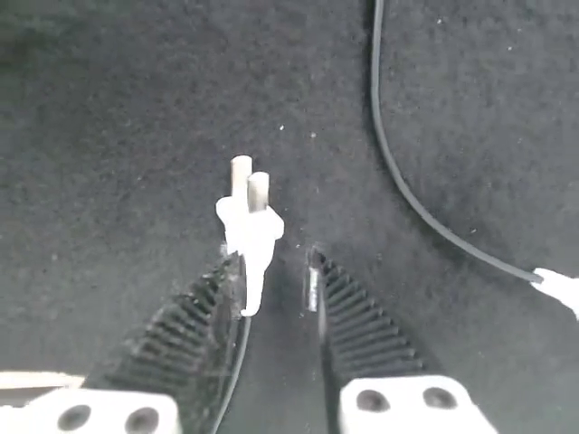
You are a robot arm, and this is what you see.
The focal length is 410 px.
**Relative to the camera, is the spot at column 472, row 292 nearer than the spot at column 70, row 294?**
no

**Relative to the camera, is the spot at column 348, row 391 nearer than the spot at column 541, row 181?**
yes

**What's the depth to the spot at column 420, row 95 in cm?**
13.3

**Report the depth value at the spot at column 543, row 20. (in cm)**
13.2

